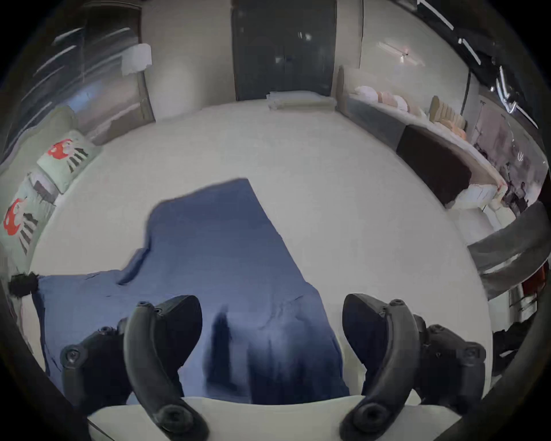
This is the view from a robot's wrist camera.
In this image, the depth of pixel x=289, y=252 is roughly 17.9 cm.
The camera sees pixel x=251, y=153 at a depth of 29.5 cm.
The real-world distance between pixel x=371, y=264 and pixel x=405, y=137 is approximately 152.6 cm.
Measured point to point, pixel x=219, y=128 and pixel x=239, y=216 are 33.1 cm apart.
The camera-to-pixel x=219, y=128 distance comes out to 40.2 cm.
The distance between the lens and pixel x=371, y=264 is 15.6 cm.
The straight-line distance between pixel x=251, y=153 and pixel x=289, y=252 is 21.2 cm.
